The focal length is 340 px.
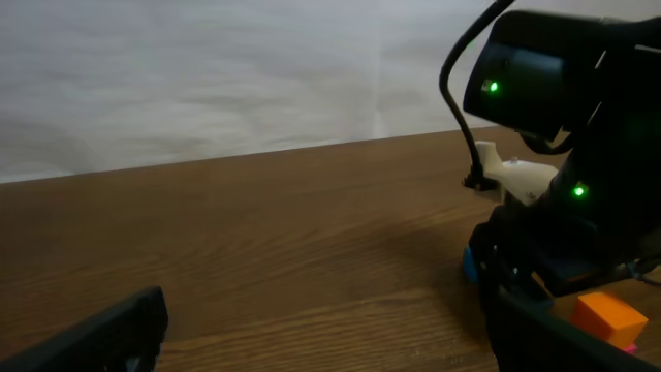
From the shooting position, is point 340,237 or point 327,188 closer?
point 340,237

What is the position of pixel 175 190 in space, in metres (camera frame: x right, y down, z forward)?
(-0.230, 0.006, 0.518)

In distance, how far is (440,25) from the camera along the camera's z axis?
1.954 feet

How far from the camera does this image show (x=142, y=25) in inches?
19.38

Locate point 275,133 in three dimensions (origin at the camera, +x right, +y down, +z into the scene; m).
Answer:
(-0.090, -0.099, 0.630)

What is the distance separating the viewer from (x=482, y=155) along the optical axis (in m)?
0.29

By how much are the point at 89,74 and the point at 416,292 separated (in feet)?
1.82

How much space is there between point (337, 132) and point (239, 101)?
0.19m

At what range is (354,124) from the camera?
0.66 m

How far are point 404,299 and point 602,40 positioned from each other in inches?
9.79

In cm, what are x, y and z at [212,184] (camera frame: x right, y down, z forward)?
(-17.6, -0.4, 53.2)

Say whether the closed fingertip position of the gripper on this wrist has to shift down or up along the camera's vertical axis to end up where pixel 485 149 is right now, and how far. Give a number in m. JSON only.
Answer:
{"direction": "up", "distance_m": 0.068}

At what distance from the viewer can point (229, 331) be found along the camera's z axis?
0.981 feet

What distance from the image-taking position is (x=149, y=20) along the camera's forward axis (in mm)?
492

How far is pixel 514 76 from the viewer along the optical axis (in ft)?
0.58

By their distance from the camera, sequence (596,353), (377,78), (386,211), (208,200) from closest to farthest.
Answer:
(596,353), (386,211), (208,200), (377,78)

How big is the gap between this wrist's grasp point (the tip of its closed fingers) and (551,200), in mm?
202

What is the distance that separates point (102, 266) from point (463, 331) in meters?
0.38

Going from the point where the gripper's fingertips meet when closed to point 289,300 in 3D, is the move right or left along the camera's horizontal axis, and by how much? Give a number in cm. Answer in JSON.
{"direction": "left", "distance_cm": 3.3}

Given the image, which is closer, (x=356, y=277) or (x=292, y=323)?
(x=292, y=323)

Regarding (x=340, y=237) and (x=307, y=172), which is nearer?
(x=340, y=237)

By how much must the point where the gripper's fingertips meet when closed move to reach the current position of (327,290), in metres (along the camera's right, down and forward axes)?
(0.005, 0.069, 0.240)

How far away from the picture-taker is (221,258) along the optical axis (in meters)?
0.38

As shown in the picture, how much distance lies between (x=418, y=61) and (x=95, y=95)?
1.810ft

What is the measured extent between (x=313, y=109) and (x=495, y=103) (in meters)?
0.46

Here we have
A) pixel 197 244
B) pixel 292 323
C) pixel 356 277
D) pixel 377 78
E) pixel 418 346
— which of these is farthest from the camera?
pixel 377 78

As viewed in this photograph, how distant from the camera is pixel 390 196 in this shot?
485 millimetres
